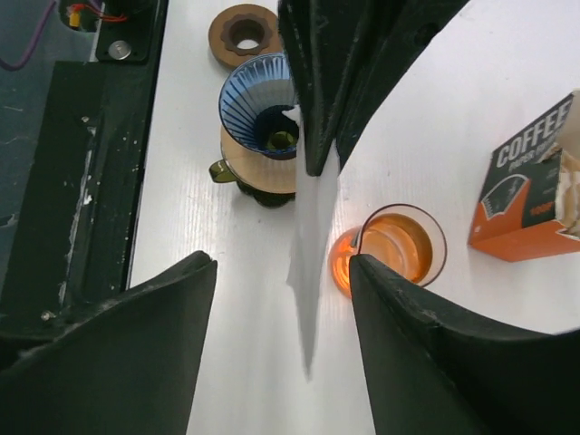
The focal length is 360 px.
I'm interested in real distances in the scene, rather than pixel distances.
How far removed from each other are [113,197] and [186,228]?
0.10m

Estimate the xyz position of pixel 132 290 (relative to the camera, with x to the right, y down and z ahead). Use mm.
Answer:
(-43, 21, 98)

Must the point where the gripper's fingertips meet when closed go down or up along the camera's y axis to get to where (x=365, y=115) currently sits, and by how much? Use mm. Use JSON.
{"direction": "up", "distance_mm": 59}

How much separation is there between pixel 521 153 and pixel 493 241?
0.326 feet

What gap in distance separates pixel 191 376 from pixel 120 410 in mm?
50

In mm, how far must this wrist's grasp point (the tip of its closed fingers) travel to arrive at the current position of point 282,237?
267

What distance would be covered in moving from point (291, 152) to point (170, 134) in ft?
0.73

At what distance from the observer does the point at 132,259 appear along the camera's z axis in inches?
16.23

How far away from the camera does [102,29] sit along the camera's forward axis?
48.2 cm

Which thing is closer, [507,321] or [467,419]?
[467,419]

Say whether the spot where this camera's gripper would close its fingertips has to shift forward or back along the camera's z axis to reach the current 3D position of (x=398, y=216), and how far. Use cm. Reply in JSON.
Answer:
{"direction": "forward", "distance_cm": 16.5}

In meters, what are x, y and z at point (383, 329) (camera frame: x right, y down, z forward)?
(0.028, 0.033, 0.102)

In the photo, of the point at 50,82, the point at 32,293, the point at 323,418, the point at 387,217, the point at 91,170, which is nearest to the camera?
the point at 387,217

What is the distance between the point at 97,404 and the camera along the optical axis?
6.3cm

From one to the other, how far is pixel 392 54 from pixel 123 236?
0.38 metres

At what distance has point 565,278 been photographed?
0.41m

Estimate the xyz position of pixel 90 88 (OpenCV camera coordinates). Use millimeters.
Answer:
(-259, -165, 461)

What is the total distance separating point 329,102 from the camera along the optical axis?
13.9 cm

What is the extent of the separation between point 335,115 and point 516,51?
495 mm

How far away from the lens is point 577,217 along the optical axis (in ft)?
0.99

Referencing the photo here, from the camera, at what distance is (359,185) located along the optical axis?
435 mm

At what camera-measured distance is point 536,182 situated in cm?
32.9

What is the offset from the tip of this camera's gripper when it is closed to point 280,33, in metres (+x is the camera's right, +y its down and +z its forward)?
(-0.001, -0.102, 0.012)

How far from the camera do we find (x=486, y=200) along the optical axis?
0.41 m

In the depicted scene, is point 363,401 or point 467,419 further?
point 363,401

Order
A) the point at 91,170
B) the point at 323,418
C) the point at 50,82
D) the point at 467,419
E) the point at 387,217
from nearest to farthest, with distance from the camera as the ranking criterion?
the point at 467,419, the point at 387,217, the point at 323,418, the point at 91,170, the point at 50,82

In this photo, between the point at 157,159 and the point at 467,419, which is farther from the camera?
the point at 157,159
